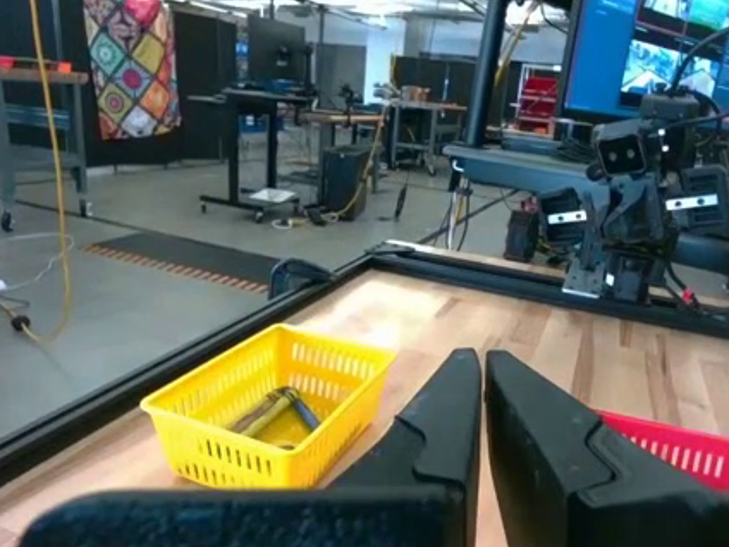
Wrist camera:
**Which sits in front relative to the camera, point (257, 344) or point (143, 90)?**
point (257, 344)

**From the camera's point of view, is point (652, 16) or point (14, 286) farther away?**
point (14, 286)

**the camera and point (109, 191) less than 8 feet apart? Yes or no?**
no

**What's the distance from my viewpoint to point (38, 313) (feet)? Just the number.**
8.7

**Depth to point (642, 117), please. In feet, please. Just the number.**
1.8

